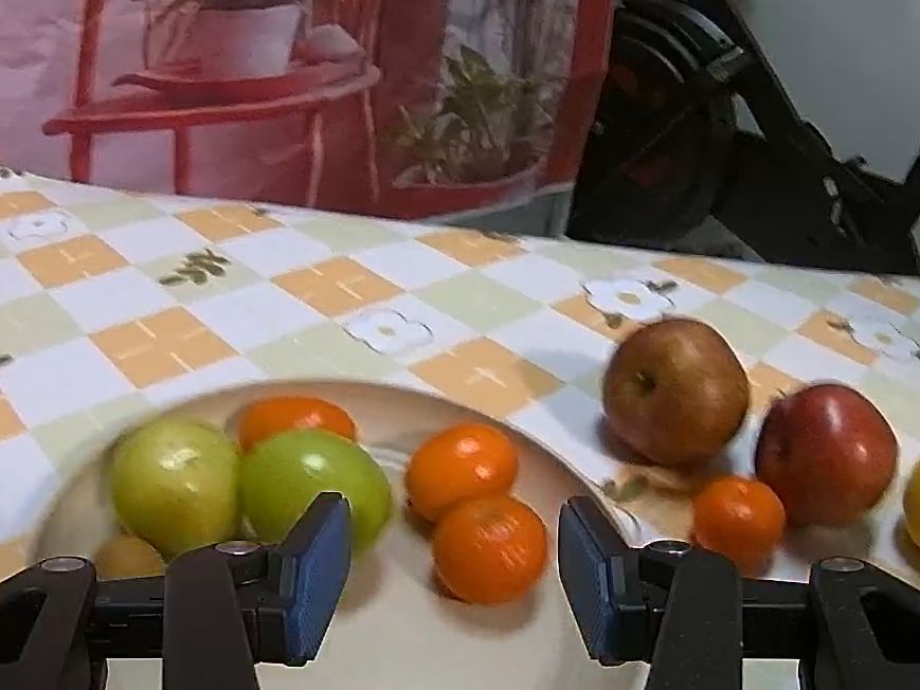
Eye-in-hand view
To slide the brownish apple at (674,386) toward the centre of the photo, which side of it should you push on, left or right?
right
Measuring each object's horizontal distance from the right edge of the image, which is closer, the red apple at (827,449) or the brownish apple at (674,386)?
the red apple
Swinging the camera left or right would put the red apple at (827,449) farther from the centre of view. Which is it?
left
